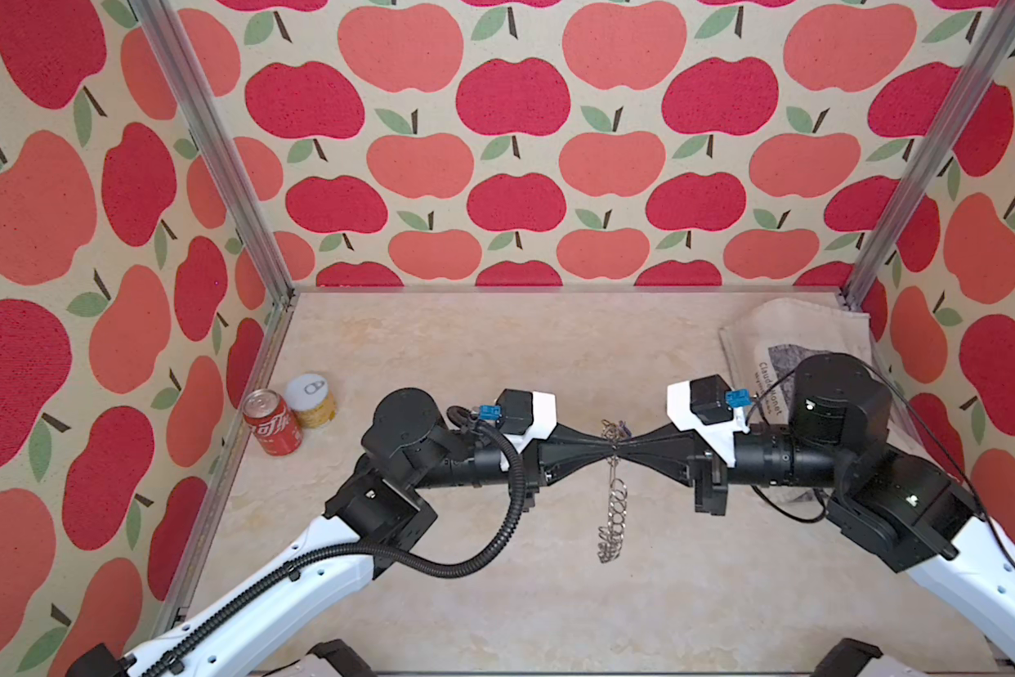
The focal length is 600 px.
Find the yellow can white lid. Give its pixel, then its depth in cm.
(309, 395), 101.2 cm
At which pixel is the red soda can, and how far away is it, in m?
(276, 427), 0.931 m
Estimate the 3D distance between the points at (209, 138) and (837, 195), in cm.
110.8
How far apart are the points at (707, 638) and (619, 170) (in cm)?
77.0
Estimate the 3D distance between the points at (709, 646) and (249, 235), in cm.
105.3
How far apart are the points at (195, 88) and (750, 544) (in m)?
1.10
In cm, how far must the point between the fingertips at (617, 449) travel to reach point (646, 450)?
3.5
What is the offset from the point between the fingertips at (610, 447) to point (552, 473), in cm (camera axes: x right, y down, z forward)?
-5.7, 2.8, 0.8
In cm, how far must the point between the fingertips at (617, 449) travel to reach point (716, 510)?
10.6
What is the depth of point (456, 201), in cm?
112.9
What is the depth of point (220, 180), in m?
1.05
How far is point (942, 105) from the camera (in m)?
0.96
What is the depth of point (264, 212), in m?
1.14
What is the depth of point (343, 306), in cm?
123.1
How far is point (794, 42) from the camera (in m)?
0.92
